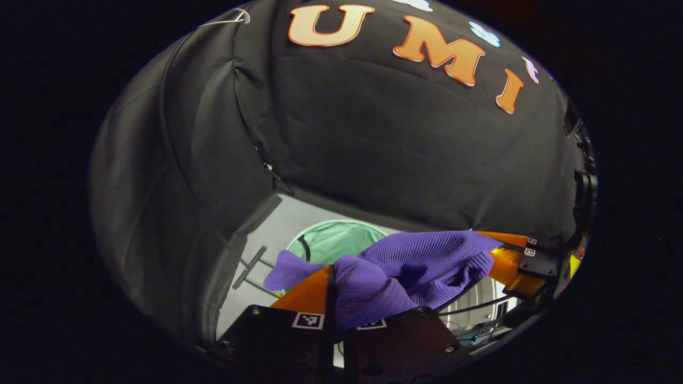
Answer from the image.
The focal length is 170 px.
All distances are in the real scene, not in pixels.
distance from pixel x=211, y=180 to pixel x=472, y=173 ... 1151 millimetres
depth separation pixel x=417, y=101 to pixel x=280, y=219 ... 322 millimetres
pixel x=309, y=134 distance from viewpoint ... 706 millimetres
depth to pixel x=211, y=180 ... 544 millimetres
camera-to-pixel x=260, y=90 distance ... 583 millimetres
